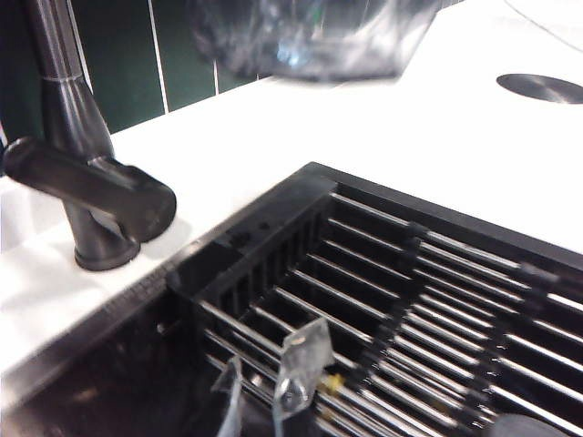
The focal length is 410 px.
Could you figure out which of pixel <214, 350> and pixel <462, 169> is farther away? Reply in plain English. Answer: Of pixel <214, 350> and pixel <462, 169>, the one with the larger depth is pixel <462, 169>.
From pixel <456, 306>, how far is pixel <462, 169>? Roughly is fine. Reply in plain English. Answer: Measured in 3D, the distance from pixel <456, 306> to pixel <462, 169> is 17 cm.
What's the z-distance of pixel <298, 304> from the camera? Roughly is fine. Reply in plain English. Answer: Measured from the camera, pixel <298, 304> is 39 cm away.
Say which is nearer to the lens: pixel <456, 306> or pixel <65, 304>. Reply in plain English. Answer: Between pixel <456, 306> and pixel <65, 304>, the one closer to the camera is pixel <65, 304>.
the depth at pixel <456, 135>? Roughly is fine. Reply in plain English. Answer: Looking through the camera, pixel <456, 135> is about 57 cm away.
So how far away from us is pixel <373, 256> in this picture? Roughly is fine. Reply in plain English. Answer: The depth of pixel <373, 256> is 43 cm.
